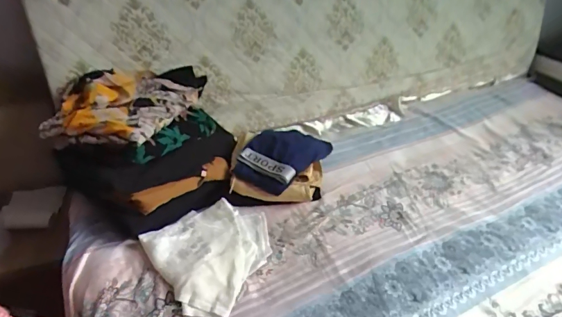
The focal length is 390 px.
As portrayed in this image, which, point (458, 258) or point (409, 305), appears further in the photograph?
point (458, 258)

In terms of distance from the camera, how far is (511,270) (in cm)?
84.3

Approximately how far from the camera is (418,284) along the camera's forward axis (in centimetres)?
81.0

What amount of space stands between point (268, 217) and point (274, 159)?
0.152m

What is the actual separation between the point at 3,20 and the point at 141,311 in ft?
2.378

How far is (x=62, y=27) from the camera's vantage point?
3.026ft

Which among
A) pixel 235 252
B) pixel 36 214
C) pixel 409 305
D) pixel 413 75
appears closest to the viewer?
pixel 409 305

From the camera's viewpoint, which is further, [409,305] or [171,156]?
[171,156]

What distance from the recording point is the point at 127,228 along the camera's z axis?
912mm

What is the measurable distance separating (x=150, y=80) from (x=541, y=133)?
1166 millimetres

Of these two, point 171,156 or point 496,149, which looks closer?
point 171,156

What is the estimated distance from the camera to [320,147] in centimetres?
104.8

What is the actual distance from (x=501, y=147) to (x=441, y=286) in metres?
0.570

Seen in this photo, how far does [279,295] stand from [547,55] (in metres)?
1.357

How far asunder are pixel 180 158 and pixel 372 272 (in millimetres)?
502

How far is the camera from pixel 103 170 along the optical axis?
0.836m

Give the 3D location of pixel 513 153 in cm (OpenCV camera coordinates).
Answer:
(67.9, -1.3, 114.8)

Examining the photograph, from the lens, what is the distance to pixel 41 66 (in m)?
0.928

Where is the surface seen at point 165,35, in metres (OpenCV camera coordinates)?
(-0.303, -0.323, 1.035)

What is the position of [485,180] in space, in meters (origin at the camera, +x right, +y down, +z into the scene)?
(0.558, 0.060, 1.071)

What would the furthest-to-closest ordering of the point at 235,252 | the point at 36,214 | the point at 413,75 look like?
the point at 413,75, the point at 36,214, the point at 235,252

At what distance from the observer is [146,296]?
0.788 metres

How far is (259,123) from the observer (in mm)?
1195
